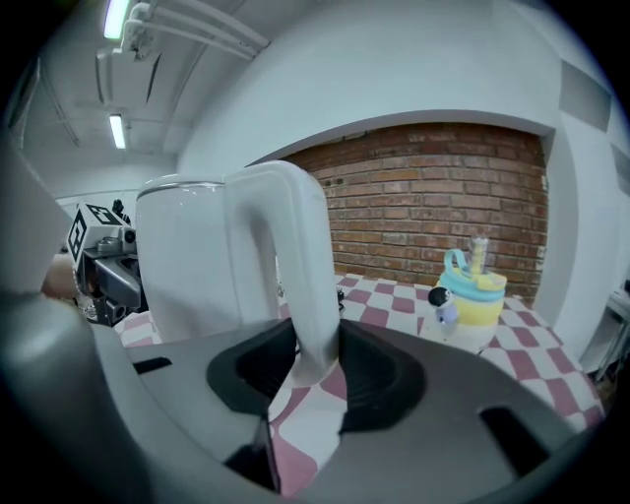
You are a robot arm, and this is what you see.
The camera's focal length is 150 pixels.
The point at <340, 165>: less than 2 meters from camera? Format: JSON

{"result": true}

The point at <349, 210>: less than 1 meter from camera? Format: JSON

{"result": true}

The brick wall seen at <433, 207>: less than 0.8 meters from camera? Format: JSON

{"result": true}

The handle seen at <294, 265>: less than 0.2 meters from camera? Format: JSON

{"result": true}

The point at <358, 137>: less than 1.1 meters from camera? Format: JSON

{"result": true}

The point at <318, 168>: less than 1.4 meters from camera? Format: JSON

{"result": true}

